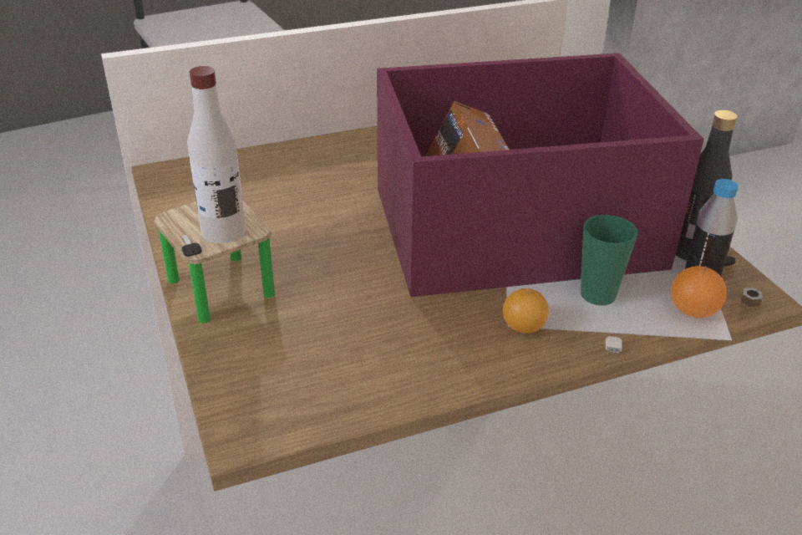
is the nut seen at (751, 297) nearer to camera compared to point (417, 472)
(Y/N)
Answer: Y
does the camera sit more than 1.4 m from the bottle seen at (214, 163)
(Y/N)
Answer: N
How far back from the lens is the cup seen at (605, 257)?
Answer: 1.16 m
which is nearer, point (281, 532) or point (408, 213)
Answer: point (408, 213)
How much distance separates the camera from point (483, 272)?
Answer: 1.22 m
